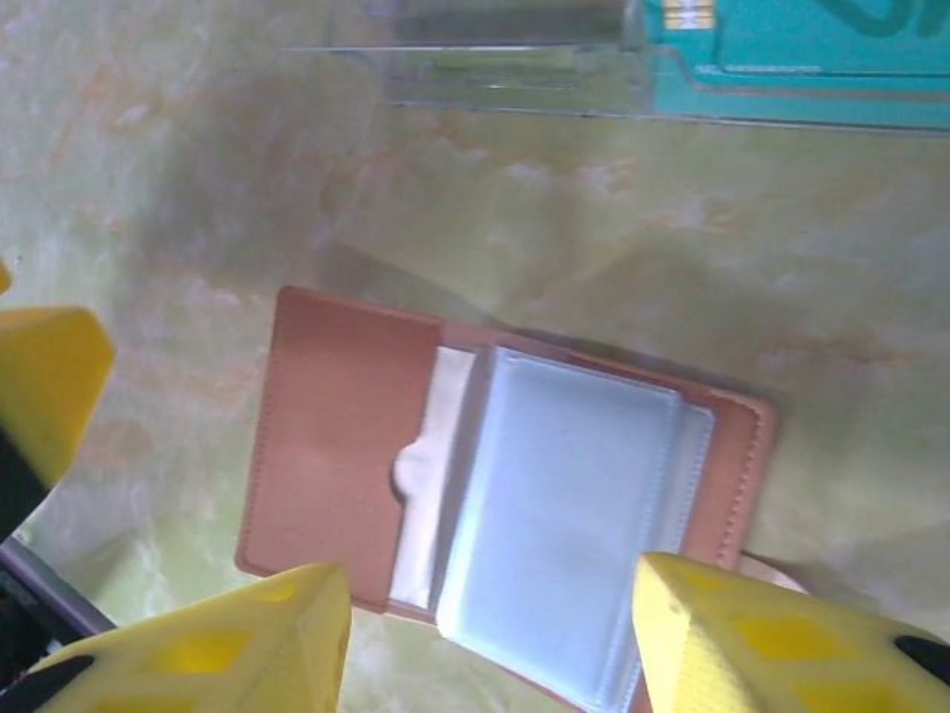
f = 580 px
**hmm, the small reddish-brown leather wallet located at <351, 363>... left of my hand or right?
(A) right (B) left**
(B)

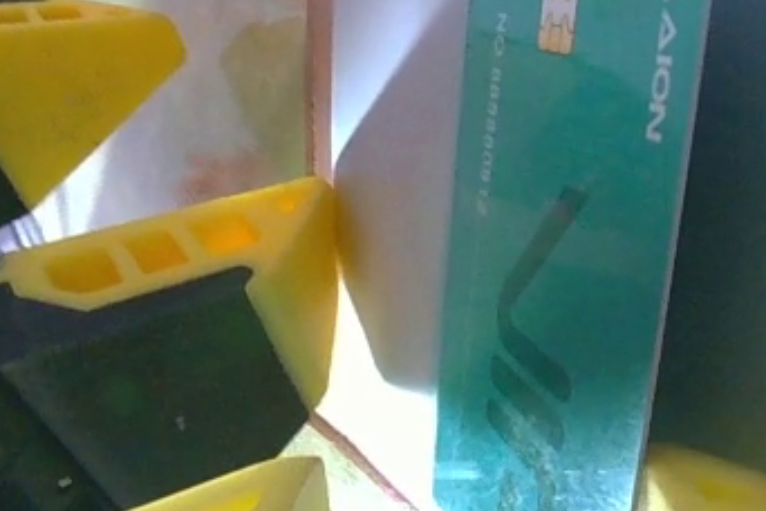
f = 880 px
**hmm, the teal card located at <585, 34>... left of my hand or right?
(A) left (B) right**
(B)

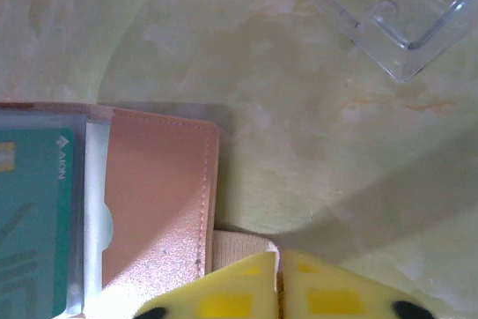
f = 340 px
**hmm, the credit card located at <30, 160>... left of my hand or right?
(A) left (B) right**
(A)

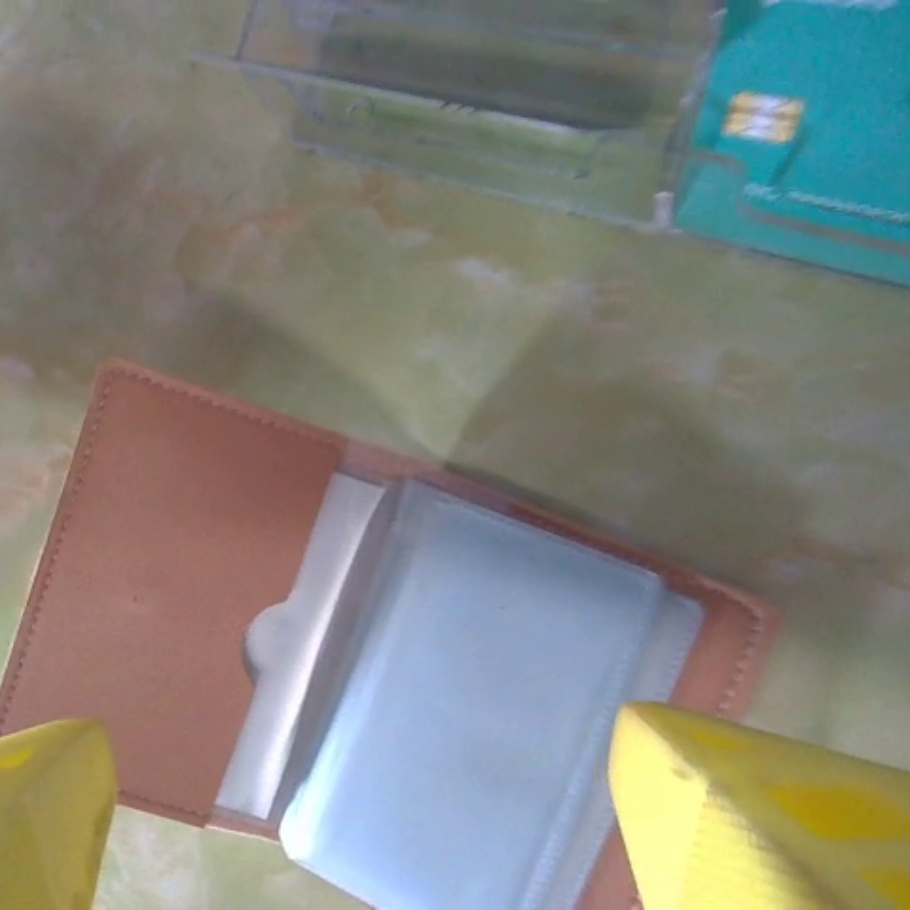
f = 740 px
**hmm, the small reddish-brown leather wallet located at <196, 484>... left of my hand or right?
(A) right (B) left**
(B)

